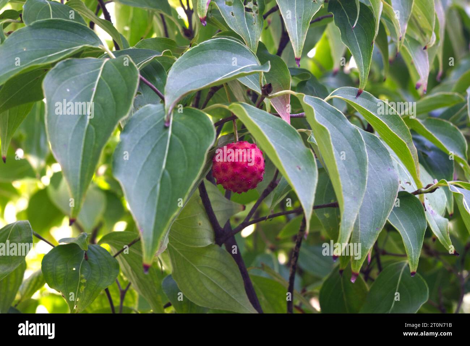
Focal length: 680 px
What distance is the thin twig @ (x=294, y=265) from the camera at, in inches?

About 14.9 inches.

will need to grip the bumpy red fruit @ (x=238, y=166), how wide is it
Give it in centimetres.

Around 2.2 centimetres, I'd say.

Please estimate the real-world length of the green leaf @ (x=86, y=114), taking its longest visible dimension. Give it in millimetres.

Probably 61 millimetres.

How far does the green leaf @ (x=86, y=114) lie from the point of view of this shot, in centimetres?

25.6 centimetres from the camera.

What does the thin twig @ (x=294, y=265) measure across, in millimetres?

I'd estimate 3 millimetres.

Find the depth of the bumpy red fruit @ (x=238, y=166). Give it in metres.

0.299 metres.

